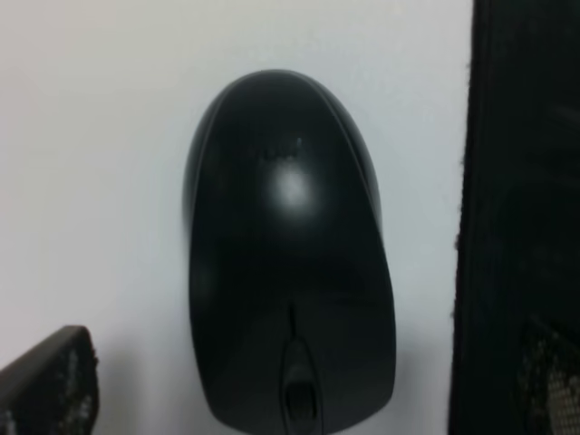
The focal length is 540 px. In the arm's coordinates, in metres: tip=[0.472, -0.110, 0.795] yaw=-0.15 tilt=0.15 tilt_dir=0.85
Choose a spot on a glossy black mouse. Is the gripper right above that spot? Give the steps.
Glossy black mouse: at (293, 313)
Spot straight below the gripper: (298, 314)
Gap right in the picture ≈ -0.001 m
Gap up in the picture ≈ 0.001 m
Picture right, in the arm's axes = (cos(yaw), sin(yaw)) = (cos(-0.15), sin(-0.15)) = (0.989, -0.149)
Picture up, in the arm's axes = (-sin(yaw), cos(yaw)) = (0.149, 0.989)
Move = gap right × picture right + gap up × picture up = -0.001 × (0.989, -0.149) + 0.001 × (0.149, 0.989) = (-0.001, 0.001) m
Target = tip + move = (0.472, -0.110) + (-0.001, 0.001) = (0.471, -0.109) m
Length of the move = √((-0.001)² + 0.001²) = 0.001 m
Lined up (within 0.02 m)? 0.001 < 0.02, so yes
